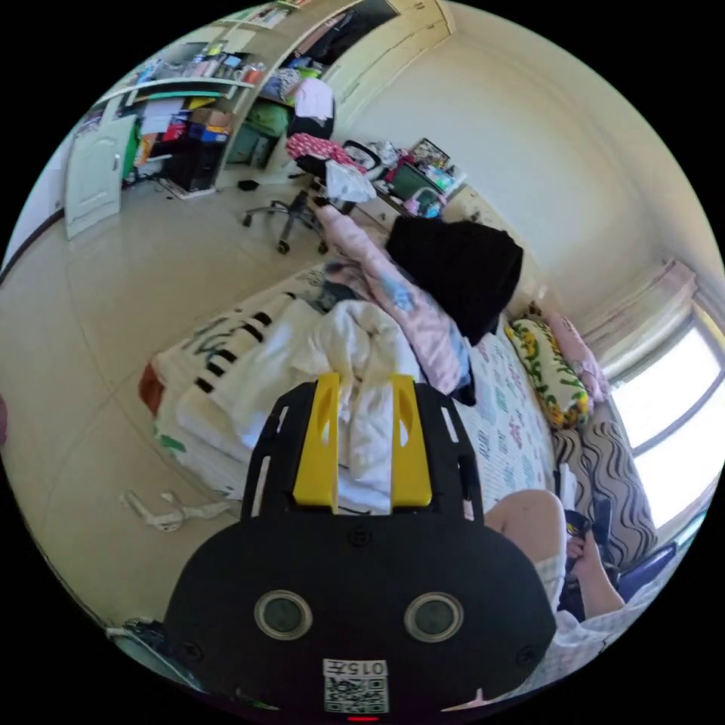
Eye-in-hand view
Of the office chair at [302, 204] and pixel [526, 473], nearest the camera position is pixel [526, 473].
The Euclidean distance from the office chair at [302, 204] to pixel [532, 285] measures 2.48 meters.
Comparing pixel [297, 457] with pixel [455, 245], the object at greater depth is pixel [455, 245].
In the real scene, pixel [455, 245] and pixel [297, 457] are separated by 0.43 meters, point to point.
